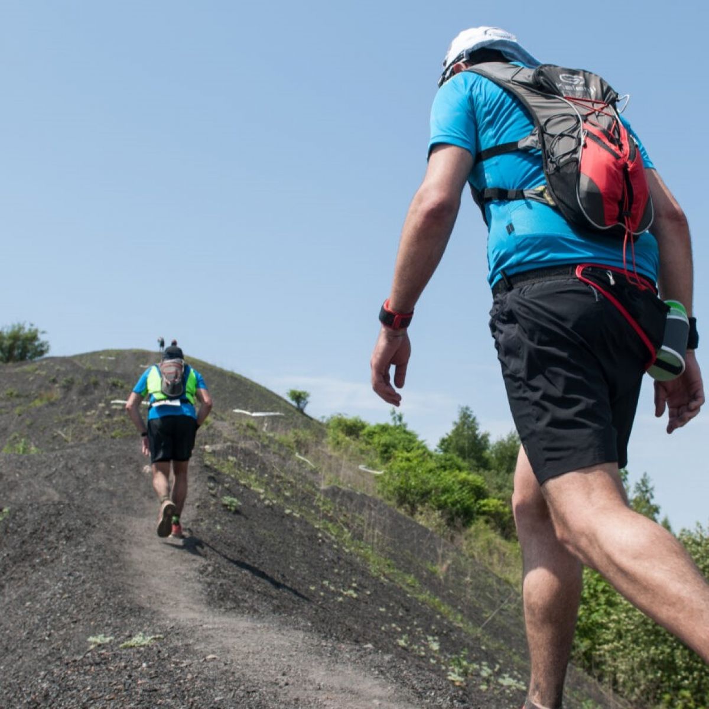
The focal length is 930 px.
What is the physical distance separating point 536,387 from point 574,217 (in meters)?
0.51

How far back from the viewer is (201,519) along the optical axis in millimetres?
10836

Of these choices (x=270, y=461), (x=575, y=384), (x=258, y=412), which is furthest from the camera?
(x=258, y=412)

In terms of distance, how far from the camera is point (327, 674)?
4.96 m

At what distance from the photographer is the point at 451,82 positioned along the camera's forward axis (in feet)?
9.86

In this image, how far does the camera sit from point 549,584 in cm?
286

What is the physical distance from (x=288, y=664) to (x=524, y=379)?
3069 millimetres

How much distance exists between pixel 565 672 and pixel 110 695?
2378mm

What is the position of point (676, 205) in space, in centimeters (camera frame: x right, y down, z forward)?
(103, -48, 298)

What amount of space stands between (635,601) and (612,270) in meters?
0.92

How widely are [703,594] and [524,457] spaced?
0.92 metres

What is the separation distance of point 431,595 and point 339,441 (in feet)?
62.1

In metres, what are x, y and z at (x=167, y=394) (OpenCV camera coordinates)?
(-1.91, 0.41, 9.47)

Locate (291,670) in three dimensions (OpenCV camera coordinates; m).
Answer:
(-0.33, 1.66, 4.88)

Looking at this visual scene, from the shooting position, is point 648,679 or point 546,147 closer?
point 546,147

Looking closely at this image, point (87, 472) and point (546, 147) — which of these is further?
point (87, 472)

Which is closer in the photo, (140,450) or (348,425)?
(140,450)

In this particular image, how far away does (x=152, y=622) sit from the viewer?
19.6 ft

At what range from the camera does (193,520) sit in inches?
421

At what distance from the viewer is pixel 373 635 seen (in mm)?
7844

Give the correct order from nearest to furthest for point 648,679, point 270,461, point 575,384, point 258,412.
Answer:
1. point 575,384
2. point 648,679
3. point 270,461
4. point 258,412

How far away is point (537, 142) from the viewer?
9.06ft

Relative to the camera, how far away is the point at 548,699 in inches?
112
